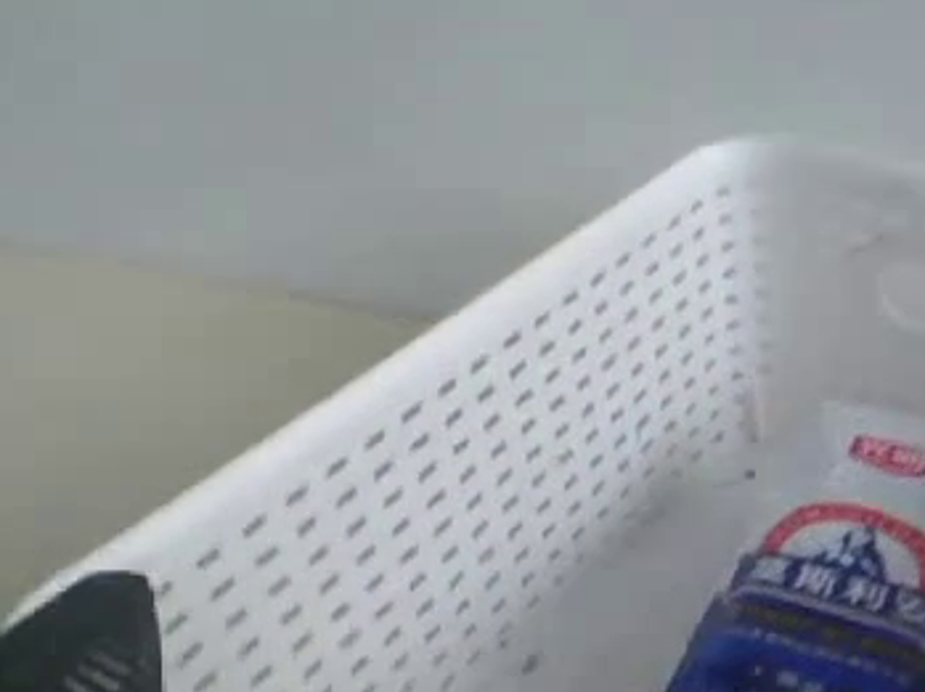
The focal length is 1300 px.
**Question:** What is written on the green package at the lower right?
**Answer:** That package is blue and white, not green.

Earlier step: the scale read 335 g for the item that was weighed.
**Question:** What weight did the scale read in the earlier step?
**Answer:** 335 g

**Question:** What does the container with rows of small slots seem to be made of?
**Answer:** It seems to be made of plastic.

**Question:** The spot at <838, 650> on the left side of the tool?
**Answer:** Nope

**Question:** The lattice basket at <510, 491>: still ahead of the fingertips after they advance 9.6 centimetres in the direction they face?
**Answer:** Yep

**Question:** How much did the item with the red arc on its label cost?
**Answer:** The photo can't tell us what it cost.

